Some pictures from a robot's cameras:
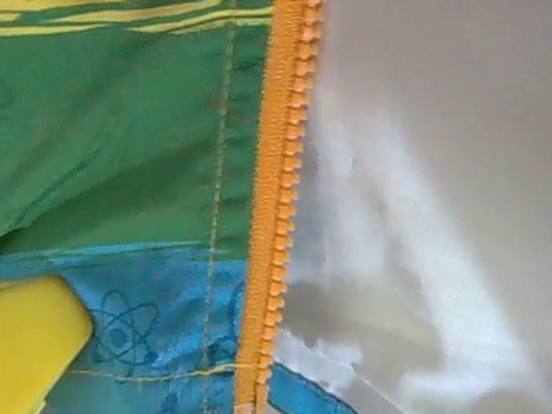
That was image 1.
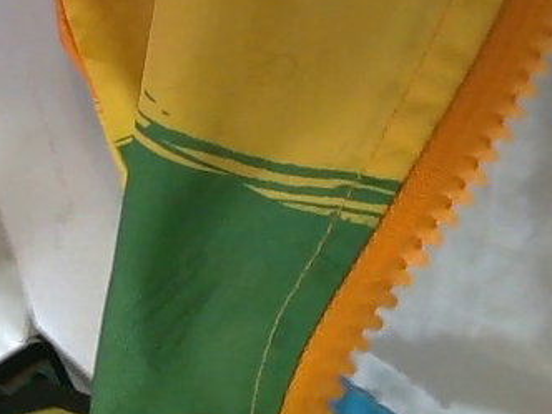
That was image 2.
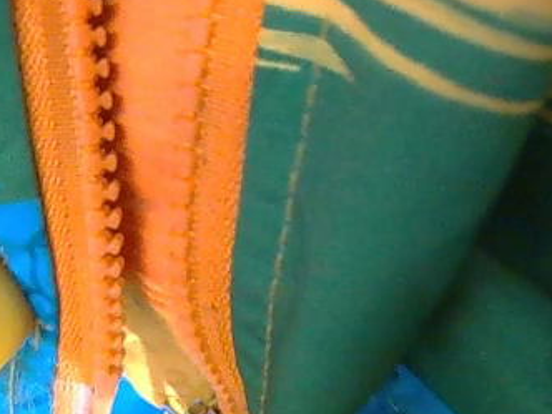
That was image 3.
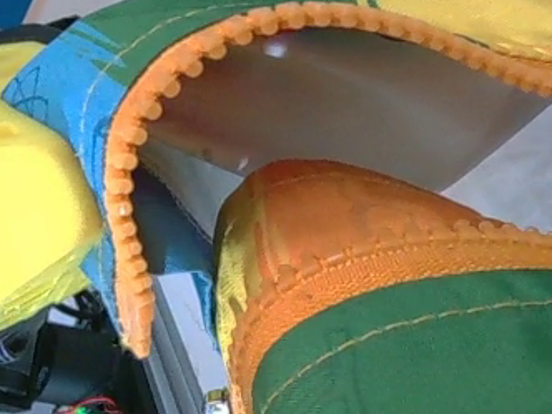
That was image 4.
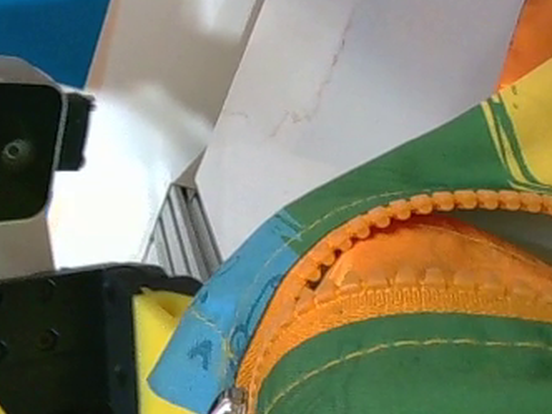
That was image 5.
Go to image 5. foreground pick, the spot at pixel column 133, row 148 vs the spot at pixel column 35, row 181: spot at pixel column 35, row 181
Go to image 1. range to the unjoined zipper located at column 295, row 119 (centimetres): 12.3
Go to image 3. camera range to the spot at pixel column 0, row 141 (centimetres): 8.4
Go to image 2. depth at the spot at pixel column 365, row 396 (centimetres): 21.7
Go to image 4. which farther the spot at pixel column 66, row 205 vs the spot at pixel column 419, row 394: spot at pixel column 66, row 205
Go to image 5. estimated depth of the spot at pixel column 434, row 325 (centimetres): 8.1
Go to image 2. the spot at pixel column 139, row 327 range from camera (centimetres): 11.0
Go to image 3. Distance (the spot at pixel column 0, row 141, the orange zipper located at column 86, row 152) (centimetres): 1.2
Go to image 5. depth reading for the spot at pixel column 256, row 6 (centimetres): 68.9
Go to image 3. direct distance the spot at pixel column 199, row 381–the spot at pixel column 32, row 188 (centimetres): 4.1
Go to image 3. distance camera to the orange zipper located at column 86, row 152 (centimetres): 8.4
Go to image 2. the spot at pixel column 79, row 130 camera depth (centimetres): 35.1
